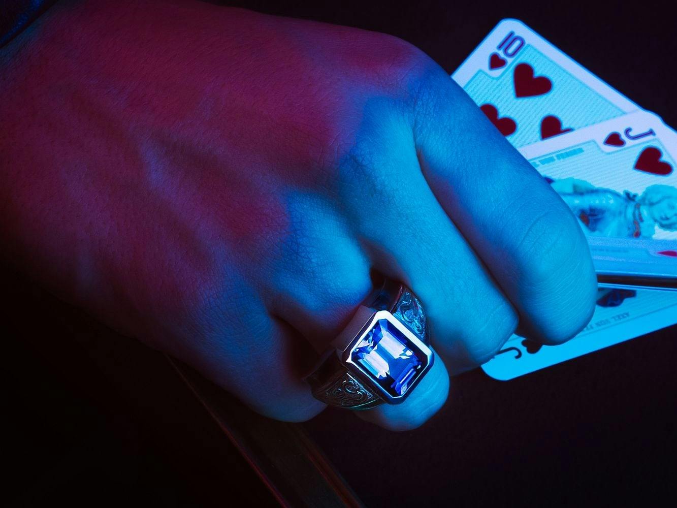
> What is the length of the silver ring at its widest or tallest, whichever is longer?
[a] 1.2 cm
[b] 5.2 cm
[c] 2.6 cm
c
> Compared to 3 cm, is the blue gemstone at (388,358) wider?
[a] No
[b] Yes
a
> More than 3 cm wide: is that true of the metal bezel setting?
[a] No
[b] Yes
a
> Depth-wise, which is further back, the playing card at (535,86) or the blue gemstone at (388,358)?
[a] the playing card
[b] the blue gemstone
a
